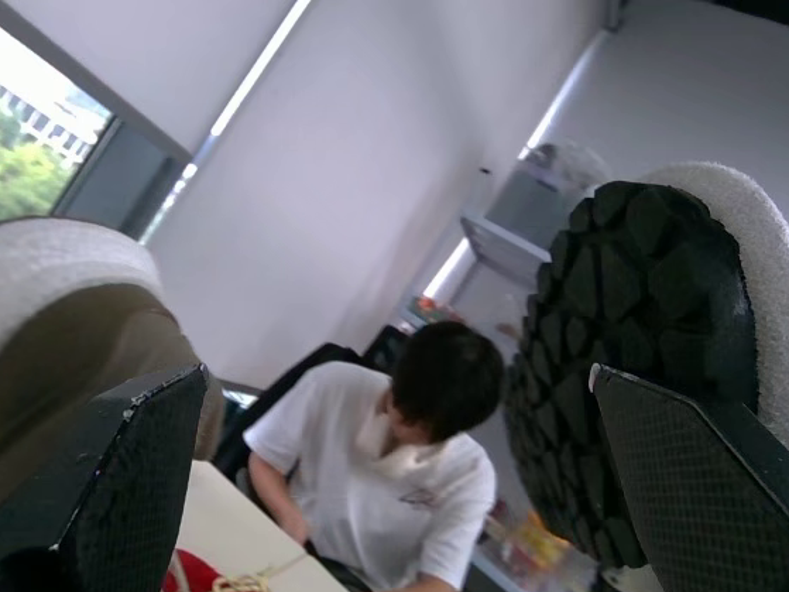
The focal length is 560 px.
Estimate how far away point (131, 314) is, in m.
0.179
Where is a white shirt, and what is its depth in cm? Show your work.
Location: (398, 516)
Opposite edges: (273, 406), (472, 552)
Size in the image = √((472 - 273)² + (552 - 406)²) = 247 px
Actual size ≈ 47.6 cm
Distance = focal length · actual size / size in the image = 560 · 47.6 / 247 = 107.9 cm
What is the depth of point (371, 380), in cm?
110.4
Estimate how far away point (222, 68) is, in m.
1.149
